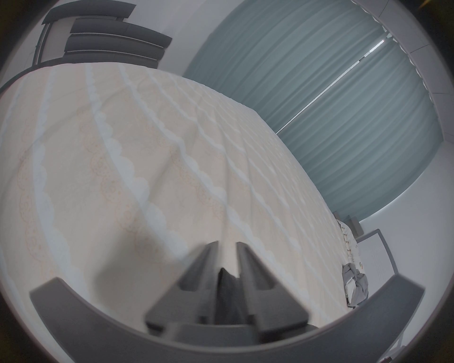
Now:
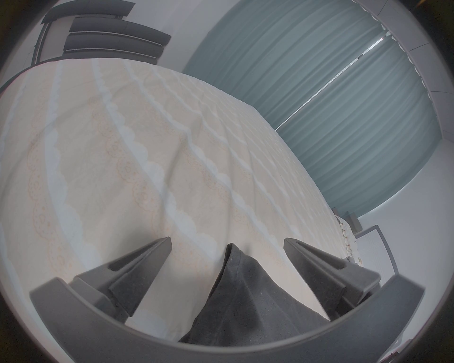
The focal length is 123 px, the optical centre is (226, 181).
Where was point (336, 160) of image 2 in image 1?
[337, 163]
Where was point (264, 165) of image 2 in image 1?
[264, 173]
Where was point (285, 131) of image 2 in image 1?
[287, 134]
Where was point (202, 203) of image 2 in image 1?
[193, 222]
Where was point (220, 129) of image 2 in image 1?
[217, 136]
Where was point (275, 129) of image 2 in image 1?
[276, 132]
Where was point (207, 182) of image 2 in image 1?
[199, 198]
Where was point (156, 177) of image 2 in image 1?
[143, 196]
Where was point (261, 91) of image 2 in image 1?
[262, 94]
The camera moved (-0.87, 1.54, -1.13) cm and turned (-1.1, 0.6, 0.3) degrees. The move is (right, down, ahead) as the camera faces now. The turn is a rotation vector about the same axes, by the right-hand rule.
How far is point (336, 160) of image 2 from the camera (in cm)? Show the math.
In image 1: (337, 163)
Lens distortion: too large to triangulate
Estimated depth ≈ 112.4 cm
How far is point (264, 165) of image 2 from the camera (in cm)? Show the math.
In image 1: (264, 173)
Lens distortion: small
Without the rotation = (264, 173) rotated by (1.1, -0.6, -0.3) degrees = (263, 170)
Parallax in y = 170 - 165 = 5 px, too small to triangulate
Estimated depth ≈ 29.8 cm
